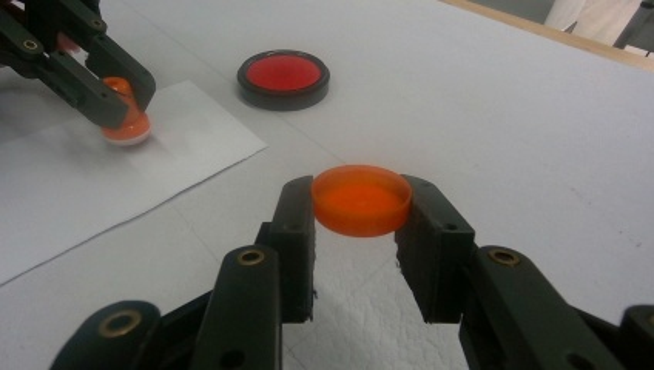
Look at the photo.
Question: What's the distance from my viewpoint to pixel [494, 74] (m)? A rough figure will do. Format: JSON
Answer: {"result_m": 0.29}

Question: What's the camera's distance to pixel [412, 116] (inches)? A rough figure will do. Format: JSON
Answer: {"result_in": 9}

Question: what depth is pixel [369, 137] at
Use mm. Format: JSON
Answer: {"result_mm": 221}

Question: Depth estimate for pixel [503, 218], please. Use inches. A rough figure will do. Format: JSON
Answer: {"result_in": 7}

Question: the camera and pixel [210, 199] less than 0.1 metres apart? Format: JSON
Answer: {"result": false}

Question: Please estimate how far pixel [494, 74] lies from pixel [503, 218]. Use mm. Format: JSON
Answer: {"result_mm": 165}

